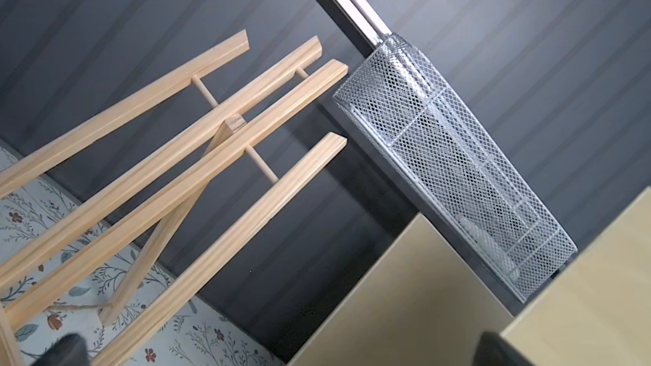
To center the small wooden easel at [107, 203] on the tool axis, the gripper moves 13.3 centimeters left and 9.8 centimeters down.
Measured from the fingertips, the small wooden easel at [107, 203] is 25.0 centimeters away.
